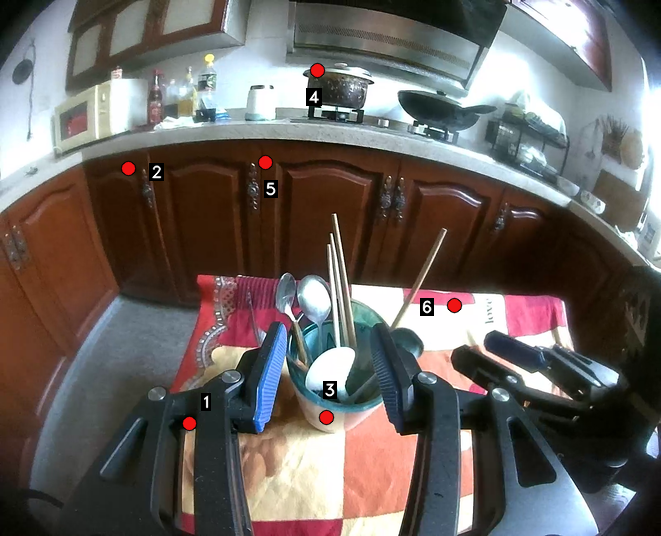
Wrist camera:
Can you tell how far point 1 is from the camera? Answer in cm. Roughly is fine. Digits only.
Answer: 6
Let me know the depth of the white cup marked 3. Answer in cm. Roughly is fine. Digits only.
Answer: 23
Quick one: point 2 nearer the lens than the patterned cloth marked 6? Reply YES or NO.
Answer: NO
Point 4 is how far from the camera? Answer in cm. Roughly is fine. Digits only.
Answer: 66
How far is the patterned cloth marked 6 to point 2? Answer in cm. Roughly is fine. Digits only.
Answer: 105
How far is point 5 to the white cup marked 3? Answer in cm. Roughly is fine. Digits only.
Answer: 66
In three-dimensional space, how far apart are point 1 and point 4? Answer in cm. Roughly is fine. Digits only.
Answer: 93
